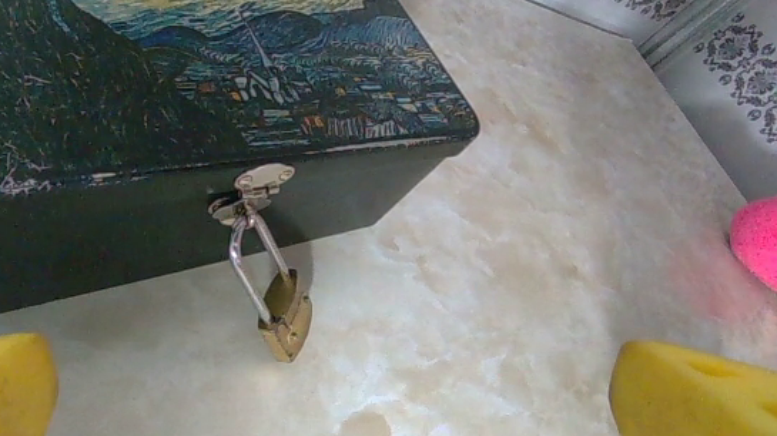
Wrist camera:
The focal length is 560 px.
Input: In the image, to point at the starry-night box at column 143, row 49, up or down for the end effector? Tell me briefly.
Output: Looks like up.
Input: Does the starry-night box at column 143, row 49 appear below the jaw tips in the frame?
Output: No.
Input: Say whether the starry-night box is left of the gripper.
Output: yes
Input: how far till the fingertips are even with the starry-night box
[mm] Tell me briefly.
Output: 111 mm or so.
